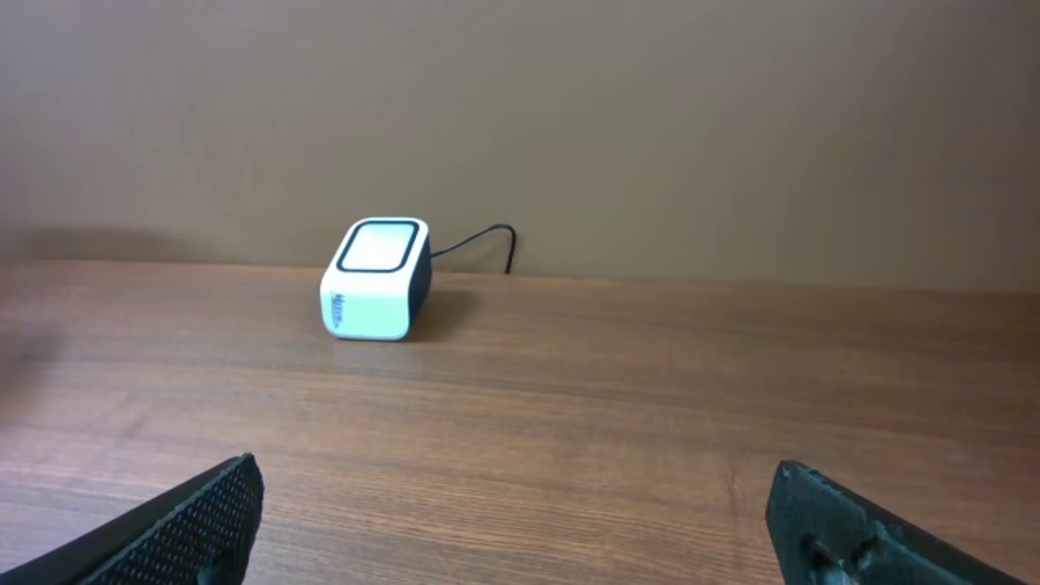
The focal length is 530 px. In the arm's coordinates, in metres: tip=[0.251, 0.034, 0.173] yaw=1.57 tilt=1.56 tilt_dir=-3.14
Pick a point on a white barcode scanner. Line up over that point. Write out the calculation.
White barcode scanner: at (377, 277)
Going straight down, the gripper lands: below the picture
Offset right in the picture ≈ -0.137 m
Offset up in the picture ≈ 0.384 m
Picture right, in the arm's axes = (cos(yaw), sin(yaw)) = (cos(1.57), sin(1.57)) = (0.001, 1.000)
Picture up, in the arm's axes = (-sin(yaw), cos(yaw)) = (-1.000, 0.001)
Move = offset right × picture right + offset up × picture up = -0.137 × (0.001, 1.000) + 0.384 × (-1.000, 0.001) = (-0.384, -0.137) m
New position = tip + move = (0.251, 0.034) + (-0.384, -0.137) = (-0.133, -0.103) m
Distance to move = √((-0.384)² + (-0.137)²) = 0.408 m
Lined up already (within 0.02 m)? 0.408 ≥ 0.02, so no
